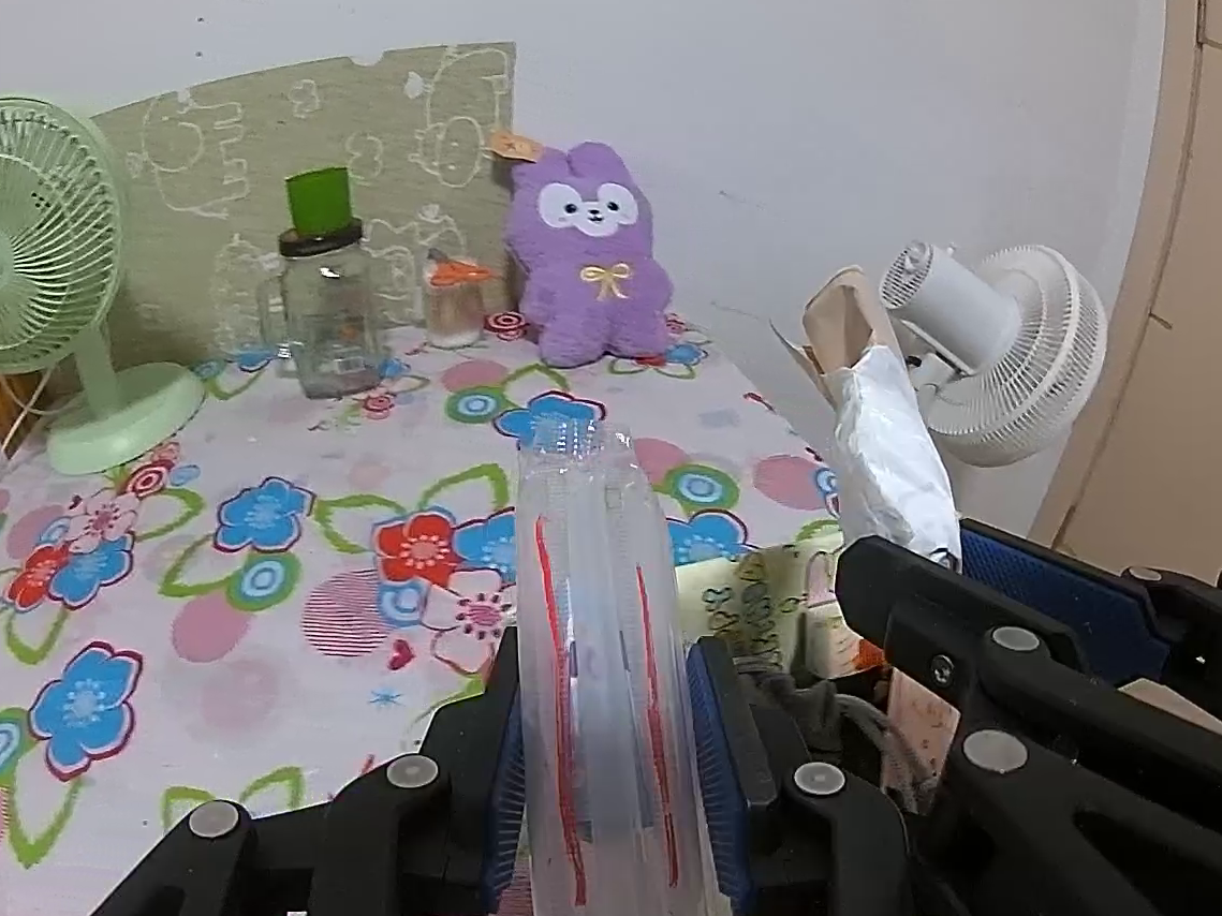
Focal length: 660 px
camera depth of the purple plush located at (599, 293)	54.1cm
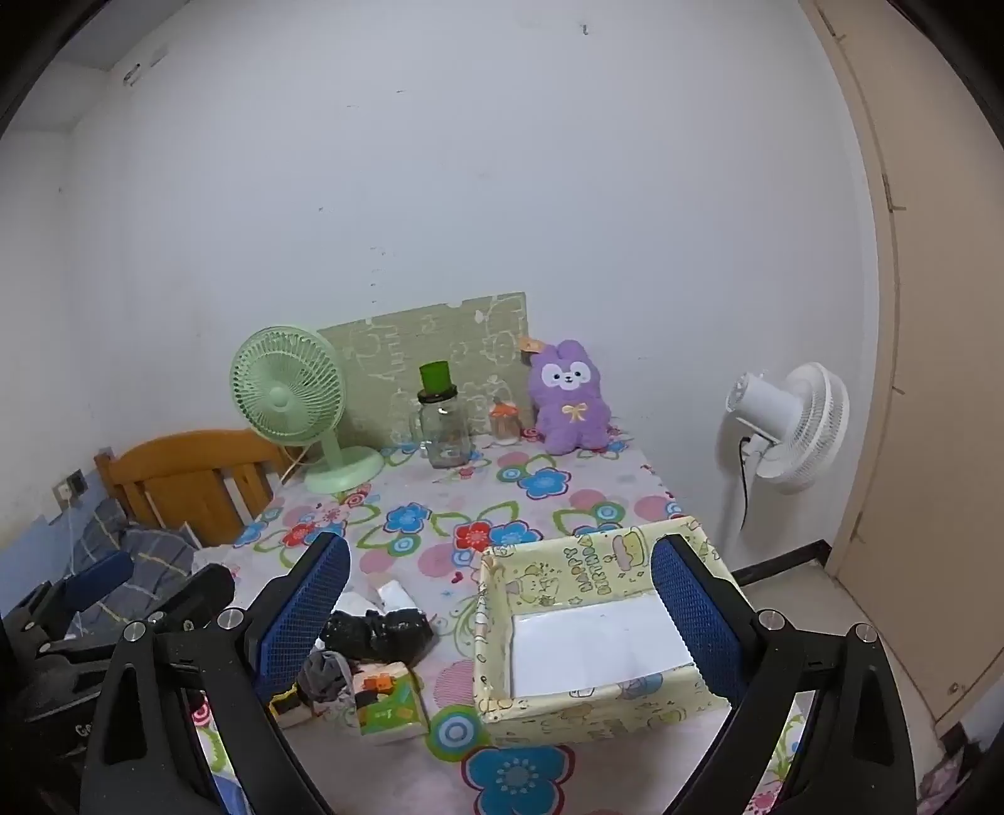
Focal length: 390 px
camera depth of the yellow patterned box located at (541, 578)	32.6cm
